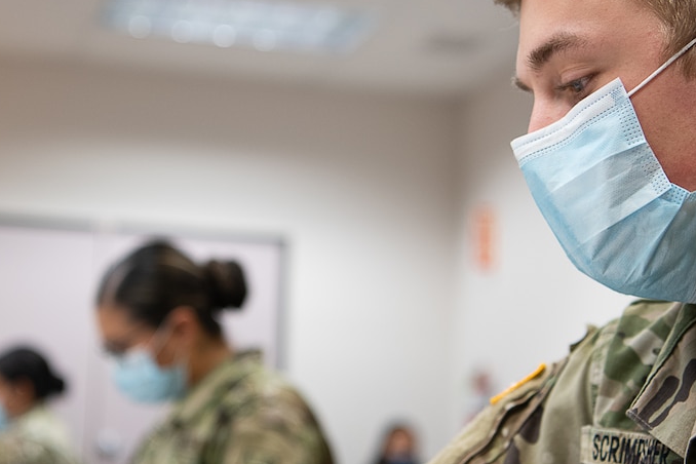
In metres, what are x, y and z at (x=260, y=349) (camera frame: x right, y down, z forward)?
(-0.21, 0.28, 2.49)

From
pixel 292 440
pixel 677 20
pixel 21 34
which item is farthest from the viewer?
pixel 21 34

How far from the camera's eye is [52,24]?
201 inches

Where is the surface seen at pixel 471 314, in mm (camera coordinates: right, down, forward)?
(691, 466, 5915)

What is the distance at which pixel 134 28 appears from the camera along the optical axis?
522 centimetres

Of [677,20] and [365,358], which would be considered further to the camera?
[365,358]

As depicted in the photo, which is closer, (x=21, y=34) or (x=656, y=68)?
(x=656, y=68)

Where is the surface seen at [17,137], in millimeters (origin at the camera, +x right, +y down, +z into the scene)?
(-1769, -510, 5553)

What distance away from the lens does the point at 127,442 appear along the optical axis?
543 centimetres

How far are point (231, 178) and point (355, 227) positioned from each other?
30.5 inches

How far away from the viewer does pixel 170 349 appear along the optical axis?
8.20ft

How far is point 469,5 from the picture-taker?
15.7ft

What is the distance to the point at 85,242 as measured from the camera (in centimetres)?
555

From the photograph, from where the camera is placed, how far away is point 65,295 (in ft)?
17.9

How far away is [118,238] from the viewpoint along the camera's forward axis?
18.4ft

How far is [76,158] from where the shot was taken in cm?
562

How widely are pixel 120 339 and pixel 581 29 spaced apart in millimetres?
1784

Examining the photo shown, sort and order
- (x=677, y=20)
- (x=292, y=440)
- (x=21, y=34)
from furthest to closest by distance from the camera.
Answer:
(x=21, y=34) → (x=292, y=440) → (x=677, y=20)

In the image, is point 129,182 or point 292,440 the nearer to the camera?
point 292,440

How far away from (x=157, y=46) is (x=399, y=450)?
2501 mm

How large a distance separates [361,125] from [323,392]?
5.13 feet

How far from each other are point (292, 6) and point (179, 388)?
9.10 feet

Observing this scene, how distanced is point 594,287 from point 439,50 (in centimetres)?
158
